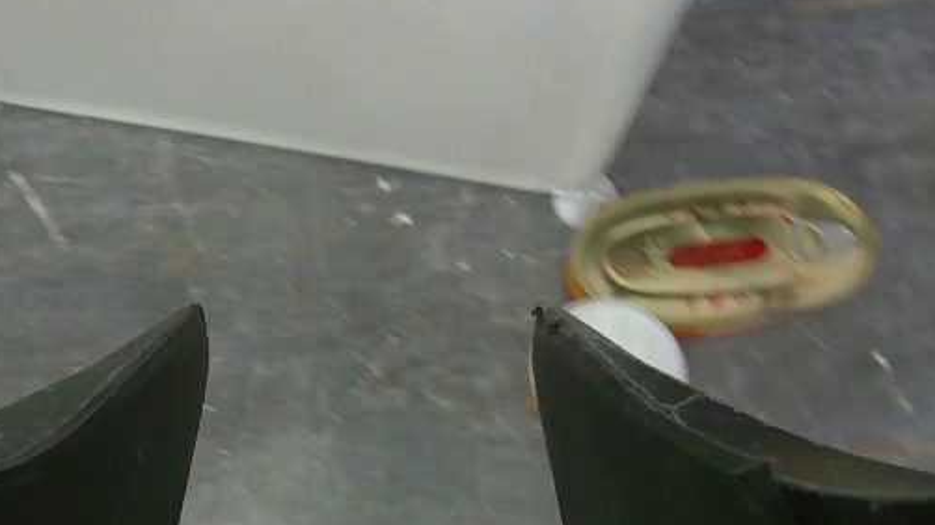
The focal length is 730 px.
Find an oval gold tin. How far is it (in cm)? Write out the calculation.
Location: (718, 255)
Opposite edges: (566, 274), (875, 237)
Size in pixels = √((875 − 566)² + (274 − 237)²) = 311 px
True size ≈ 15.3 cm
Depth = focal length × true size / size in pixels = 730 × 15.3 / 311 = 35.9 cm
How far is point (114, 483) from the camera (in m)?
0.096
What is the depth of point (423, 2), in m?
0.273
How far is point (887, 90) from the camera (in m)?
0.425
